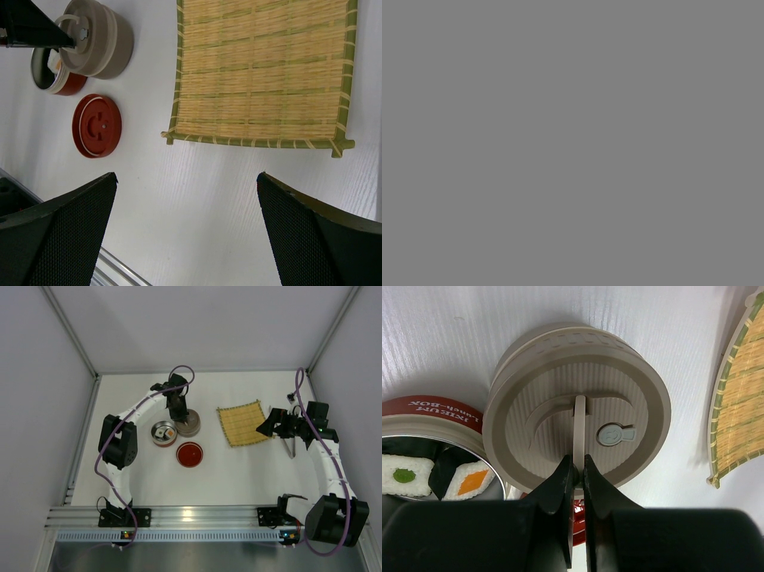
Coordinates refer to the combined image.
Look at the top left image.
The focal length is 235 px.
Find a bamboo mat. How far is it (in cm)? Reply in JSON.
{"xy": [263, 71], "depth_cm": 27.8}
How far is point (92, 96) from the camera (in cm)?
42.4
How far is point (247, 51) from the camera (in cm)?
28.7
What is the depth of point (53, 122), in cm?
51.5
